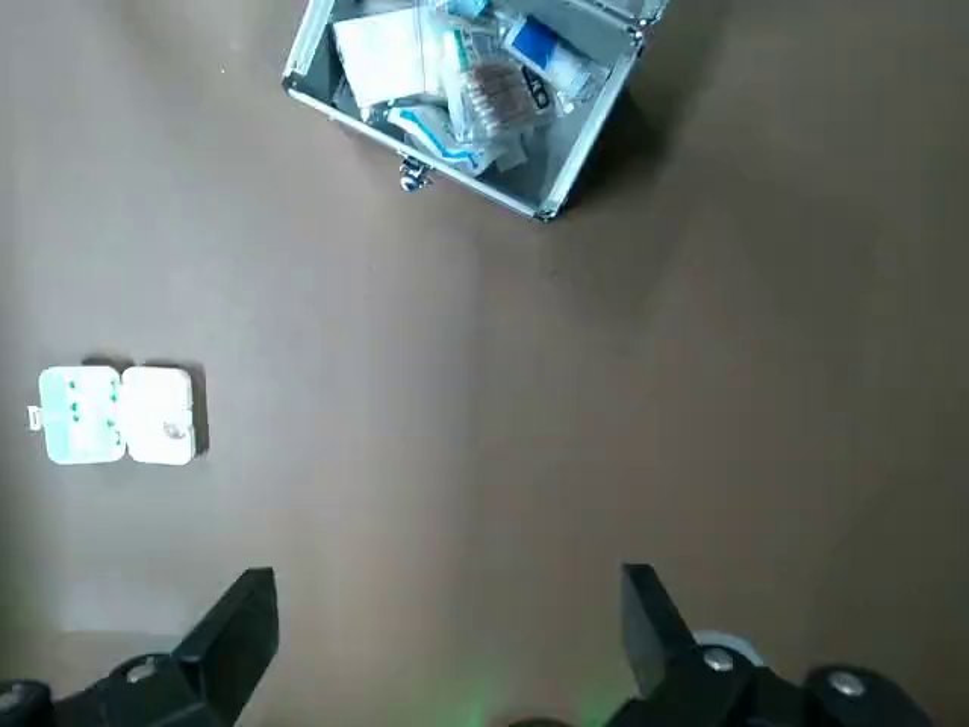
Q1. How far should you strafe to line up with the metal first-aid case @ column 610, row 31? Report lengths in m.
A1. 0.105 m right

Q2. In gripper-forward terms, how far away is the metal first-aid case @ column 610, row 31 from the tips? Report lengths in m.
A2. 0.334 m

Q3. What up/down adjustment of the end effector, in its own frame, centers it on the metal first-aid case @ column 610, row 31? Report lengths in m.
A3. 0.280 m up

